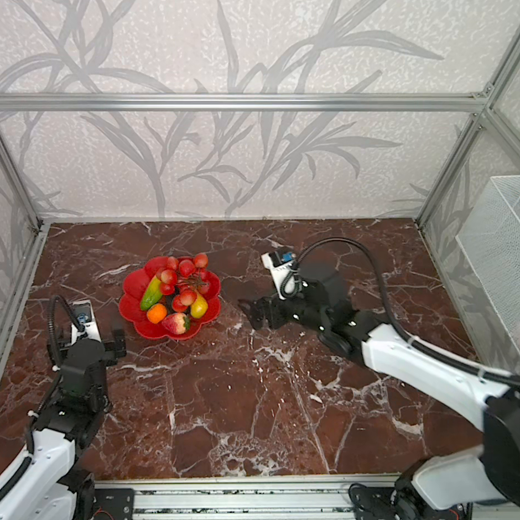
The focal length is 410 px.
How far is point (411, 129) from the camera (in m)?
1.055
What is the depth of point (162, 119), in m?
1.022
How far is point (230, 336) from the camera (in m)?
0.990
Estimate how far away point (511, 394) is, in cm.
47.4
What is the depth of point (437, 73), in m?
0.941
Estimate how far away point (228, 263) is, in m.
1.140
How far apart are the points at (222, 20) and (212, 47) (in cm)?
5.8
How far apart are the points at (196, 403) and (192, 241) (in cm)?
47.7
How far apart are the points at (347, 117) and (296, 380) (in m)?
0.660
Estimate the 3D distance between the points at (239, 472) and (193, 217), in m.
0.726
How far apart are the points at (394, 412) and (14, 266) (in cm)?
105.3
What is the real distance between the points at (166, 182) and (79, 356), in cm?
66.3
